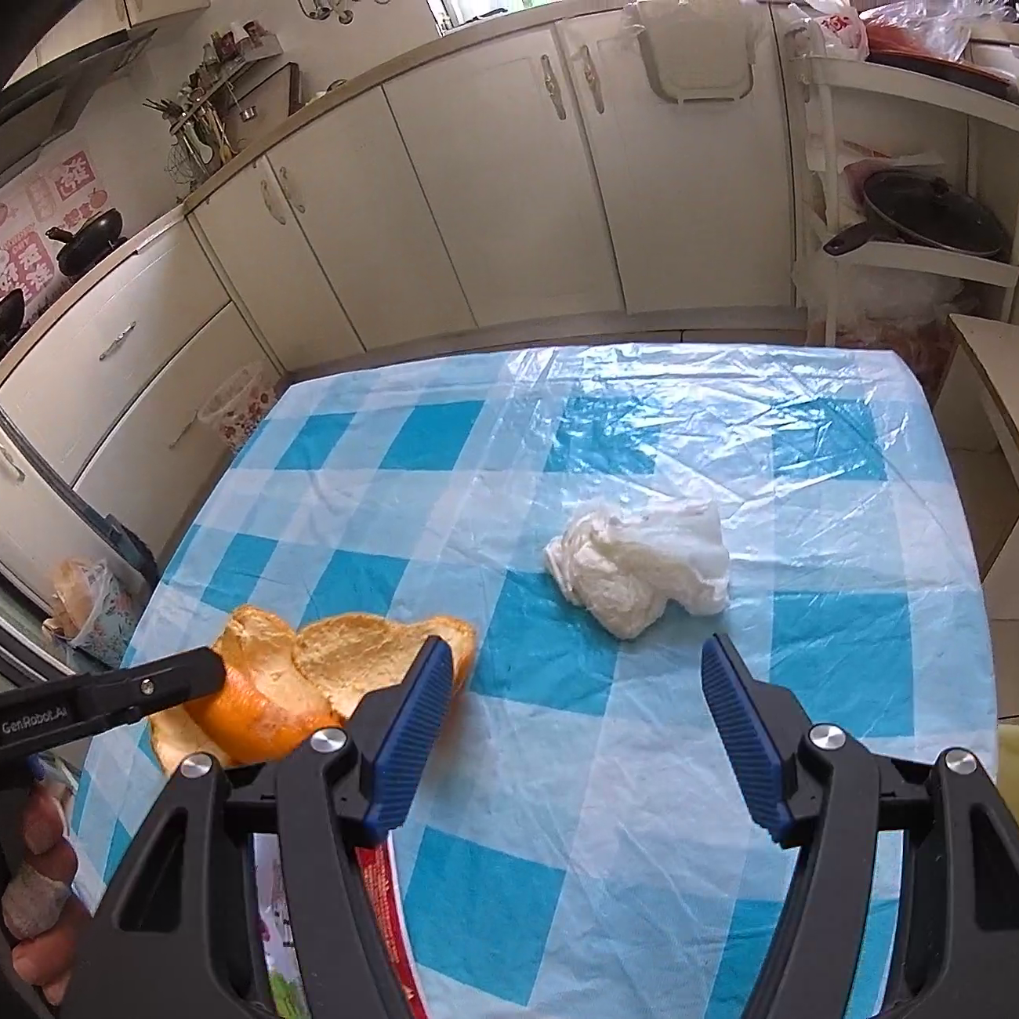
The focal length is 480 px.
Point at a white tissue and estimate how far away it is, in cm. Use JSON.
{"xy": [618, 563], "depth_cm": 18.0}
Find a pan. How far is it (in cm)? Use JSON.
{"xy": [915, 207], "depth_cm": 49.6}
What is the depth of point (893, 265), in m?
0.515
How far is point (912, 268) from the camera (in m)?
0.508
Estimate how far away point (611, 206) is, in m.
0.774
